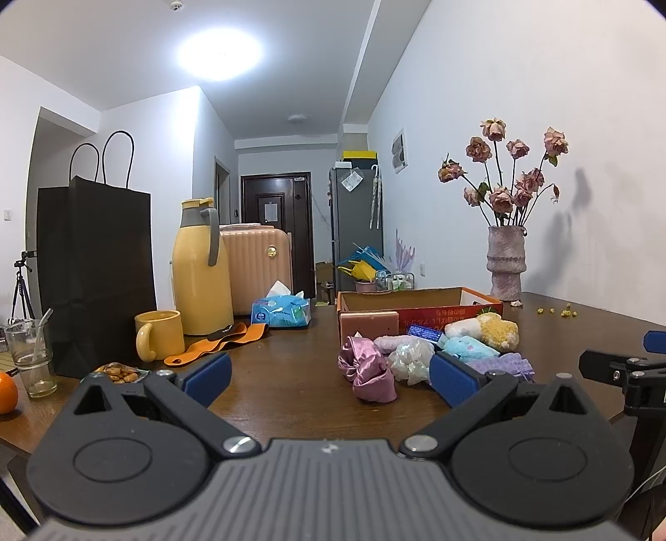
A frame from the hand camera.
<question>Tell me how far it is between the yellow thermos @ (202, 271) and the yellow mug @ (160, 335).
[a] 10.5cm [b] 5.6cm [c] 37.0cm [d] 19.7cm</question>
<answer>d</answer>
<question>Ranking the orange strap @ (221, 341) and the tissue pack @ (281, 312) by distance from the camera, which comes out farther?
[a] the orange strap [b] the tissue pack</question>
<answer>b</answer>
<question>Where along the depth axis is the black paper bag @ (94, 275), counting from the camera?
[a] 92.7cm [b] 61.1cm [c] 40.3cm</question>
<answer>c</answer>
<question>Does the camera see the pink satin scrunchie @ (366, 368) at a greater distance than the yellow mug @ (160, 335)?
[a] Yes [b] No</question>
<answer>b</answer>
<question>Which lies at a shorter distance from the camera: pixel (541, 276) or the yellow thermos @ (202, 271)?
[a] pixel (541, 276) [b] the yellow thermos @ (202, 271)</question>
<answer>b</answer>
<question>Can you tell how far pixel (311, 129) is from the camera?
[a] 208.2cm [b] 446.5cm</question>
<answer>b</answer>
